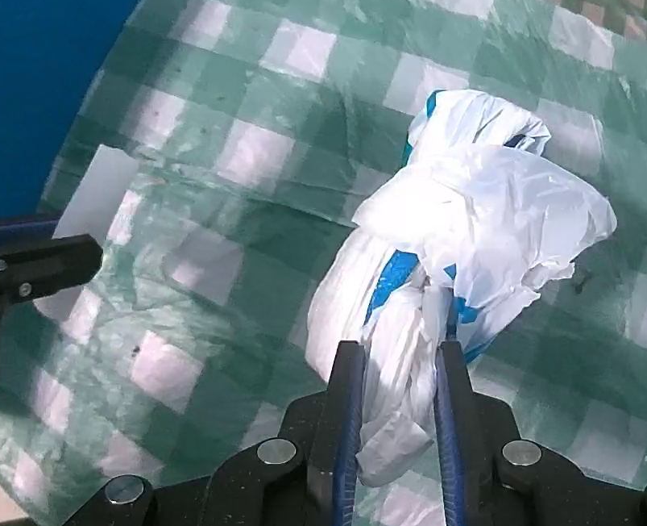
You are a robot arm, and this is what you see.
The spot at (591, 239) is how far from the camera?
Roughly 0.111 meters.
What distance is there between the spot at (437, 242) and the spot at (503, 348)?
Best guess: 0.097 meters.
distance from camera to the spot at (155, 150)?
Roughly 0.249 meters.
As seen in the photo, which lies farther from the camera: the spot at (51, 27) or the spot at (437, 242)?
The more distant is the spot at (51, 27).
depth check: the spot at (503, 348) beyond the spot at (153, 366)? (yes/no)
no
Tell me the distance between the spot at (218, 386) and the spot at (153, 366).
Roughly 0.038 meters.
I'd like the distance from the camera to the spot at (218, 386).
0.229 meters, roughly.
Based on this photo, what's the distance between the spot at (51, 27) and the spot at (591, 239)?
Roughly 0.268 meters.
